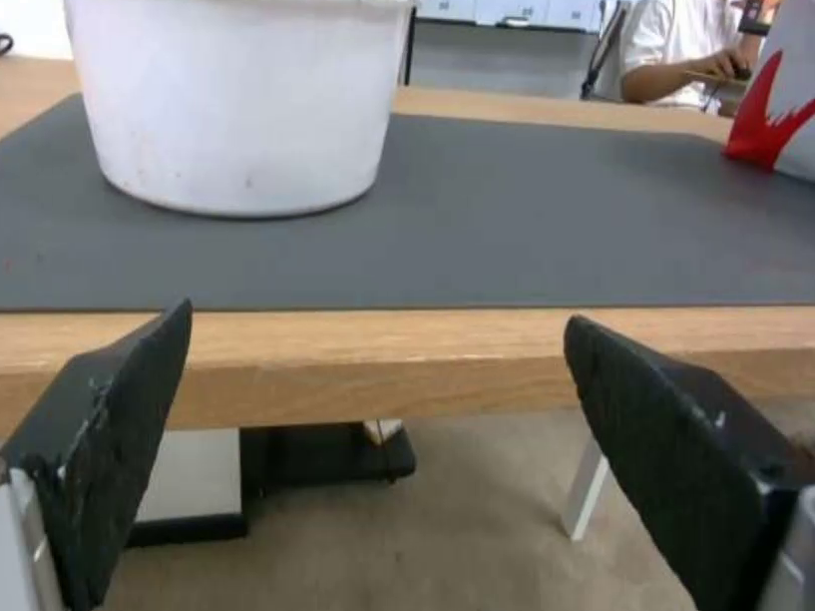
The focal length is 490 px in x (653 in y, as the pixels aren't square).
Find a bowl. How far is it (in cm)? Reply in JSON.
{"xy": [235, 92], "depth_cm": 25.1}
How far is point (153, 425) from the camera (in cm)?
10.8
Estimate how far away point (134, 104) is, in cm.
26.0
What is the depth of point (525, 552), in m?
1.16
